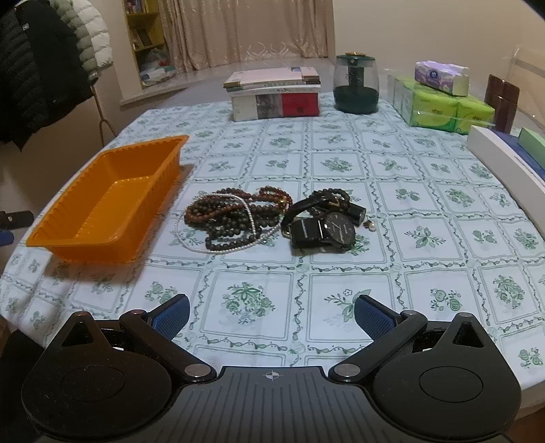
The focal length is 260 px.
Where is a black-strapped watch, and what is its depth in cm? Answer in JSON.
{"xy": [333, 229], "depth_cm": 27.0}
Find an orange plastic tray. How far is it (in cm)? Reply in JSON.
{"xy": [101, 220], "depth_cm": 36.1}
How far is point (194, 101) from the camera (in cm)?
82.3
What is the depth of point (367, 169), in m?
0.387
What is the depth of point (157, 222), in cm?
34.4
